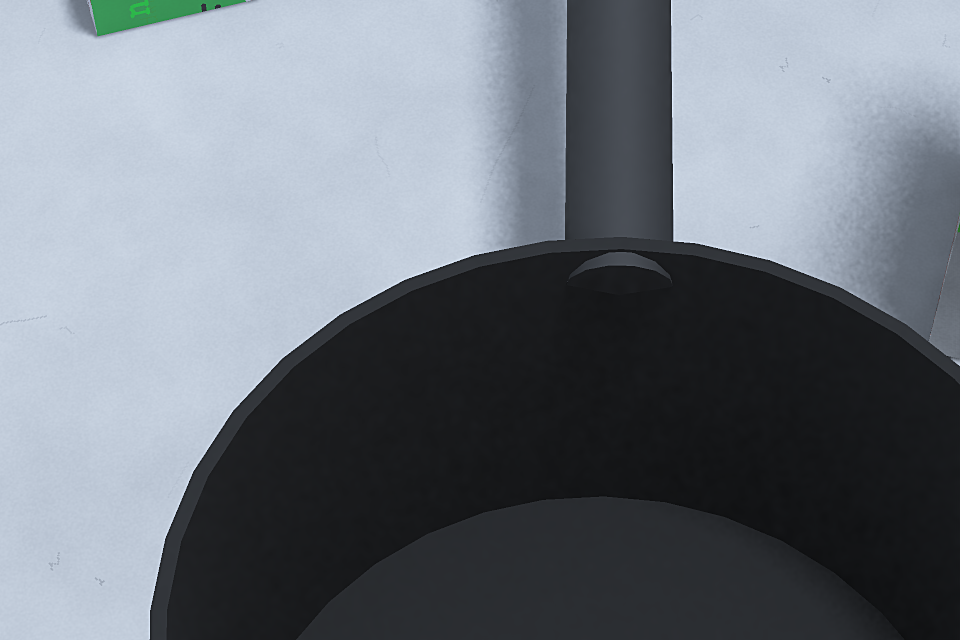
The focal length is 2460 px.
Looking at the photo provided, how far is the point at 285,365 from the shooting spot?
47.0cm

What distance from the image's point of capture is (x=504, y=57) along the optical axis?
638 mm

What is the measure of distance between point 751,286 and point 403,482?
9.2 cm

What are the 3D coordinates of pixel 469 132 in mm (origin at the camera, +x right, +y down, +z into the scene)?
(-3, -48, 624)

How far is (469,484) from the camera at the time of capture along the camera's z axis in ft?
1.785

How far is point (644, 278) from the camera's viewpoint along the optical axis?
1.607 feet

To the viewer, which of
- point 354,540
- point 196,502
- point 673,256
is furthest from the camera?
point 354,540

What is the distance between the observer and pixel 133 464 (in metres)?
0.568

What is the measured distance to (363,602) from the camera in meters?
0.543

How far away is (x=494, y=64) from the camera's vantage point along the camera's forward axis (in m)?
0.637

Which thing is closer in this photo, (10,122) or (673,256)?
(673,256)

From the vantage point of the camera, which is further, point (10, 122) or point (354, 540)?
point (10, 122)

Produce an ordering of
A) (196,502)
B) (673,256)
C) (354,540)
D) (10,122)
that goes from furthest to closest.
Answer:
(10,122) > (354,540) > (673,256) > (196,502)

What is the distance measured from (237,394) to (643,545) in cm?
10.3

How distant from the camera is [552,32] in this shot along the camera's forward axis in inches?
25.33

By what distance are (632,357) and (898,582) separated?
7.7cm

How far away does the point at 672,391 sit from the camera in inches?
20.56

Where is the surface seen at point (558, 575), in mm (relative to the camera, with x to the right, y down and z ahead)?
(17, 57, 547)

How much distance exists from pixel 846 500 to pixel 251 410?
137mm

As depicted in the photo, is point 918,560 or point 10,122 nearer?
point 918,560

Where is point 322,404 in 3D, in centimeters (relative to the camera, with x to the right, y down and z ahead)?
(-3.1, 1.7, 48.6)

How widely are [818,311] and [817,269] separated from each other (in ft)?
0.386

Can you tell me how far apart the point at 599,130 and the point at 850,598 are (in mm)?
124
